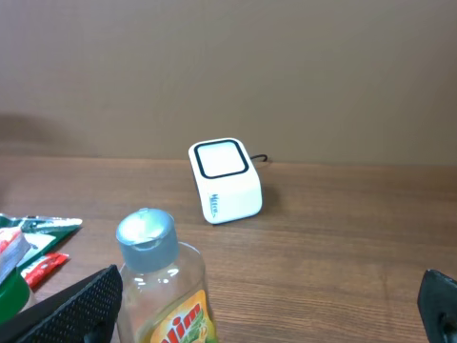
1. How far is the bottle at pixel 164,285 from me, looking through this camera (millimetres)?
I'd estimate 178 millimetres.
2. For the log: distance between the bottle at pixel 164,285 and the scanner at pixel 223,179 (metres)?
Looks like 0.276 metres.
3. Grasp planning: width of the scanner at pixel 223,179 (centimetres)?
The scanner at pixel 223,179: about 8.9 centimetres.
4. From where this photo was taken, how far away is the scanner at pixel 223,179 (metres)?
I'd estimate 0.449 metres.
